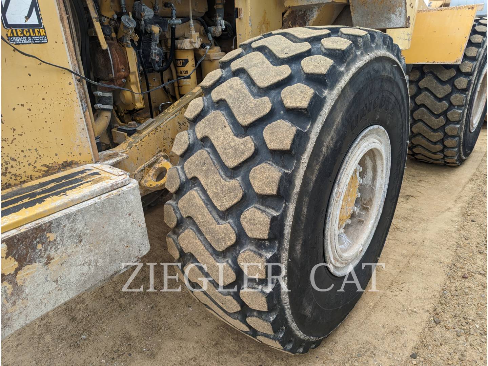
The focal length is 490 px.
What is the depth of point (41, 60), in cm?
171.8
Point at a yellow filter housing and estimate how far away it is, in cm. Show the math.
Location: (185, 70)
Endpoints: (184, 49), (187, 92)
Span in the image = √((187 − 184)² + (92 − 49)²) = 43 px
Physical span ≈ 23.0 cm
Depth = focal length × physical span / span in the image = 490 × 23.0 / 43 = 262.1 cm
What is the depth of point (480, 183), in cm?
389.4
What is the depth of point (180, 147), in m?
1.988
